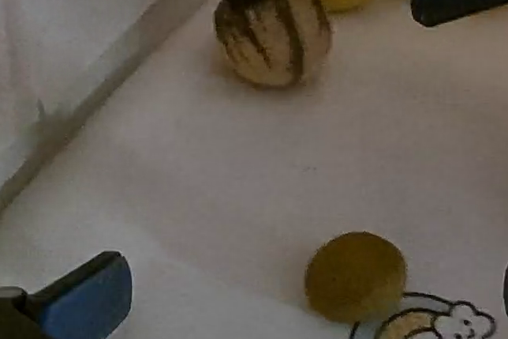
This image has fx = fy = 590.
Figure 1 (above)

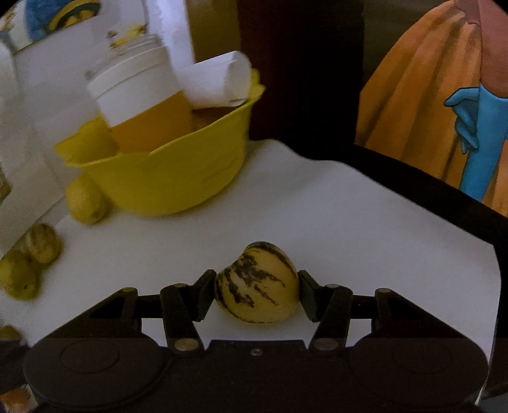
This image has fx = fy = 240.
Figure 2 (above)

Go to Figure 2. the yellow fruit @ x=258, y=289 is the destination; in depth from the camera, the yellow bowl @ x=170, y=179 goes closer
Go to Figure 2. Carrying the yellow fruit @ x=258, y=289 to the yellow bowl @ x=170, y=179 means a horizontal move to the left in the frame.
